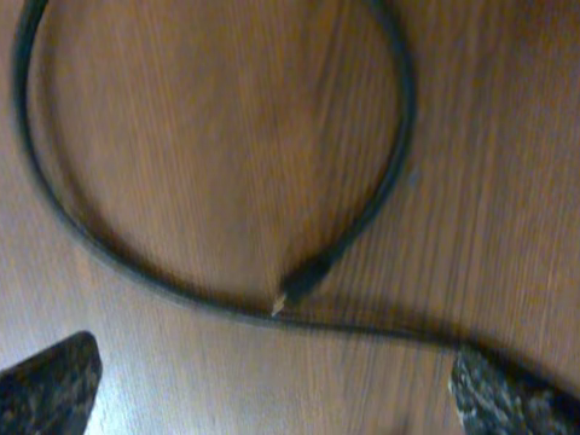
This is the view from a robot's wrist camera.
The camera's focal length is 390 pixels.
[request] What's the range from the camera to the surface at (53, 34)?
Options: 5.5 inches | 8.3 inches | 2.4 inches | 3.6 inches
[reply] 5.5 inches
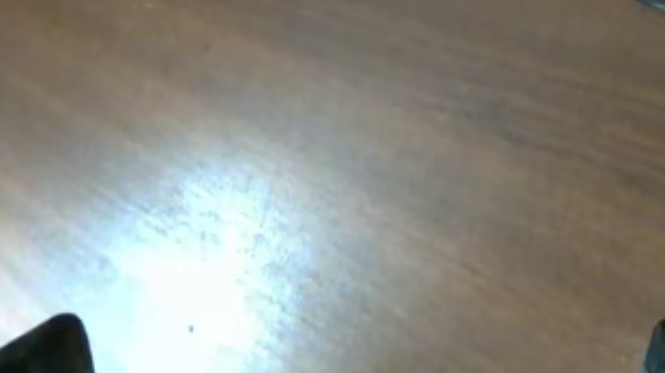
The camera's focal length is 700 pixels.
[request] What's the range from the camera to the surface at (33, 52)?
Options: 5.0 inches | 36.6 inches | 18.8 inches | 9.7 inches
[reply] 18.8 inches
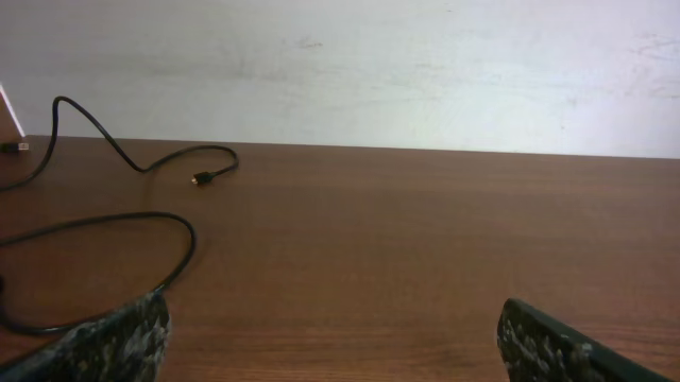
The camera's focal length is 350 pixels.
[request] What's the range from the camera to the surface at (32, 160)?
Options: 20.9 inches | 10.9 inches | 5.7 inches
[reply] 20.9 inches
